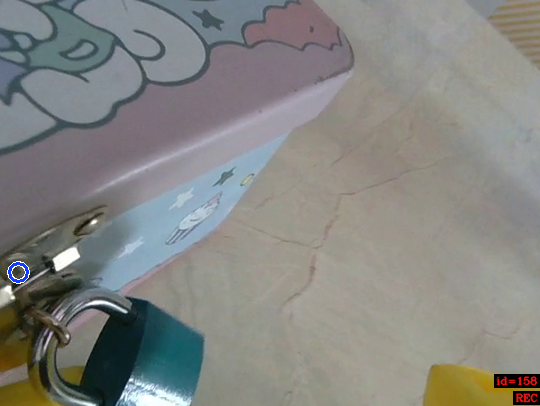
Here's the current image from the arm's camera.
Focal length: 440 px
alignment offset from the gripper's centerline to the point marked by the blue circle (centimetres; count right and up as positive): -3, +4
